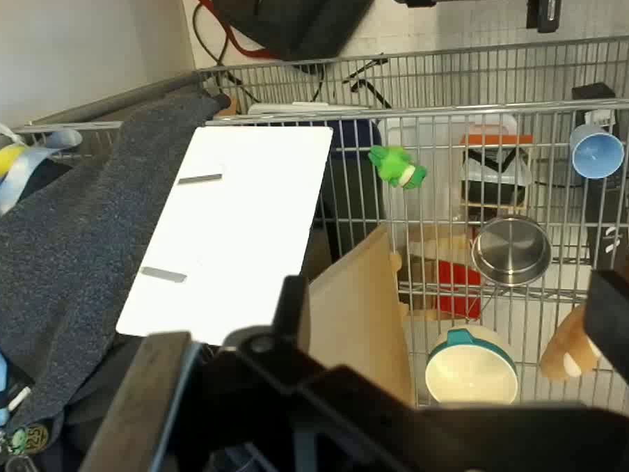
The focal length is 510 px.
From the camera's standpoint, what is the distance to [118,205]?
0.682 meters

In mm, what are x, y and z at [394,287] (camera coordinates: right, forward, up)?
(121, 761, -78)

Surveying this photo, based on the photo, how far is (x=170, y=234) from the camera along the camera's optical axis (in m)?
0.680

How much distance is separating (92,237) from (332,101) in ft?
3.003

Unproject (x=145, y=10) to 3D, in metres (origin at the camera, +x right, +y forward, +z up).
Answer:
(-0.416, 1.314, 0.558)

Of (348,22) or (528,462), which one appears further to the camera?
(348,22)

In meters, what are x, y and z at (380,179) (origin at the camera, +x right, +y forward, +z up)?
(0.096, 0.728, 0.081)

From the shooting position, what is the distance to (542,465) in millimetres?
80

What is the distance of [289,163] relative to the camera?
679 mm

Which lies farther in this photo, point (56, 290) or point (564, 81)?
point (564, 81)

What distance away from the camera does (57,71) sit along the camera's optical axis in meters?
1.079

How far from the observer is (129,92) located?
1205mm

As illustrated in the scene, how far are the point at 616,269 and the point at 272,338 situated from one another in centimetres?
62.8

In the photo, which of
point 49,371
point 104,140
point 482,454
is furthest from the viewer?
point 104,140

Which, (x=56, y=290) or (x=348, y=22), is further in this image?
(x=348, y=22)

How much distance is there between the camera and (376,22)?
4.311 ft

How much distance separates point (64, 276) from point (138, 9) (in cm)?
90.1

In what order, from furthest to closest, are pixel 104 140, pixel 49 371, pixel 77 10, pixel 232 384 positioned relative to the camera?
pixel 77 10 → pixel 104 140 → pixel 49 371 → pixel 232 384

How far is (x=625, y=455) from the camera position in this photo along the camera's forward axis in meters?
0.075

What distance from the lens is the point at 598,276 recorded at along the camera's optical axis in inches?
5.85

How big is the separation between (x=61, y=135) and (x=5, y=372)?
352mm

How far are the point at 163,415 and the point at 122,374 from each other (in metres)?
0.589

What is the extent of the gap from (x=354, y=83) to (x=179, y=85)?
462 mm
